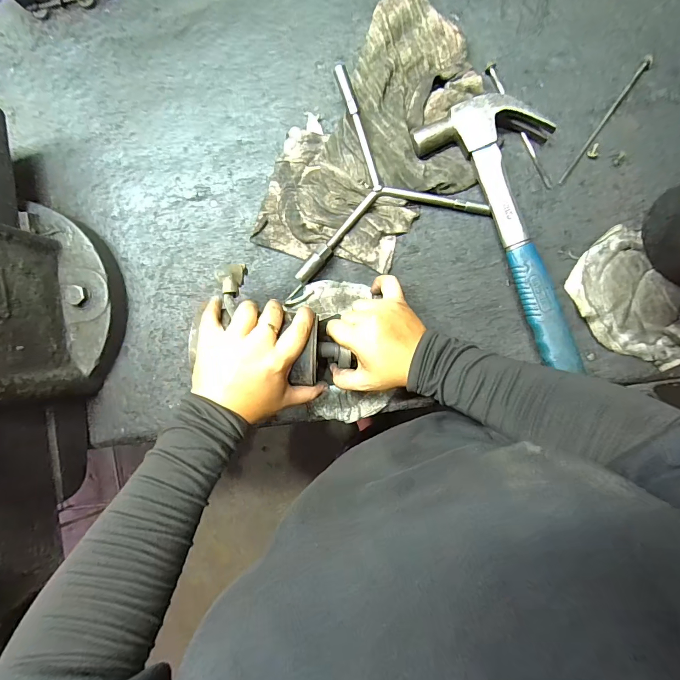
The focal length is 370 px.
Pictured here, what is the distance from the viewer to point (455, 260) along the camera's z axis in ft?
1.36

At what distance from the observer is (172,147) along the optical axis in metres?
0.45

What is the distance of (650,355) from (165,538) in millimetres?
484

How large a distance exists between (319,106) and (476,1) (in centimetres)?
20.0

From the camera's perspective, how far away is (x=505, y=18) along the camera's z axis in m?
0.40

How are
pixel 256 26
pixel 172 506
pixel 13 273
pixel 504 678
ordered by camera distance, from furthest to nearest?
pixel 256 26 → pixel 13 273 → pixel 172 506 → pixel 504 678

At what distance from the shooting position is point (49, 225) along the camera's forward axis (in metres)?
0.43

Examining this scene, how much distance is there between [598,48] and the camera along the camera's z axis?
388mm

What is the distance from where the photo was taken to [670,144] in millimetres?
383

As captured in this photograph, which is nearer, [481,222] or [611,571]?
[611,571]

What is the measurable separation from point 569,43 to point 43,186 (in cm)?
64.2

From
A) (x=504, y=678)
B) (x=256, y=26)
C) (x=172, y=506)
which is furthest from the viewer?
(x=256, y=26)

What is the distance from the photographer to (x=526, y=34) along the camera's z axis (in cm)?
39.6

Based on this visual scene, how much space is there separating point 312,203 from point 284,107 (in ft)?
0.42

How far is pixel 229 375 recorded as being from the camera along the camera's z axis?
1.089 ft

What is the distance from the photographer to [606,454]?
259mm

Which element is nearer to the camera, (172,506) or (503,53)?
(172,506)

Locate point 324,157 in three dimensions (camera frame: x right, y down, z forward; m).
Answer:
(-0.017, -0.203, 0.408)

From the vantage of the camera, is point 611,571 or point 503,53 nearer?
point 611,571

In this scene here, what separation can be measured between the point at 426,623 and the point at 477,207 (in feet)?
1.23

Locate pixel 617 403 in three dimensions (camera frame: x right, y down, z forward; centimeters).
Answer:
(20.5, 4.7, 27.1)

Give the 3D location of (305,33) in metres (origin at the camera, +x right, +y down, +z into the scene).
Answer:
(-0.040, -0.358, 0.428)

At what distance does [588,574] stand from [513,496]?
0.04 m
